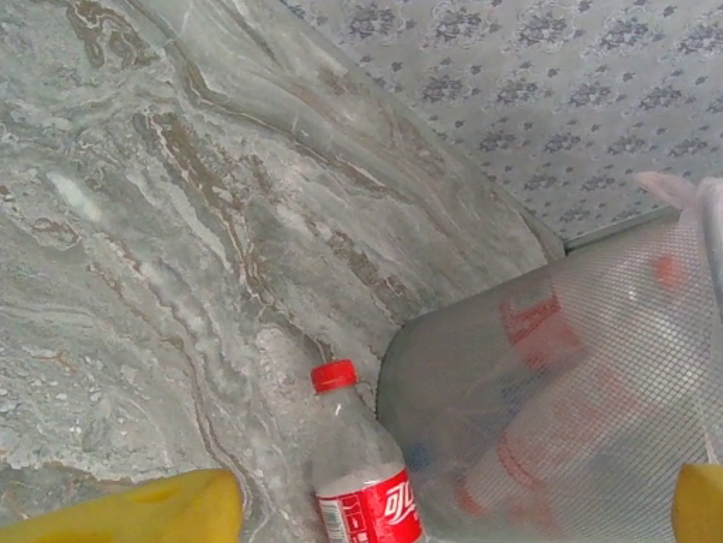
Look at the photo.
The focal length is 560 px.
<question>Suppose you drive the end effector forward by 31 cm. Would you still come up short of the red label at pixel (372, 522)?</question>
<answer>No</answer>
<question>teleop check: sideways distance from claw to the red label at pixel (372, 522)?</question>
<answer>5.0 cm left</answer>
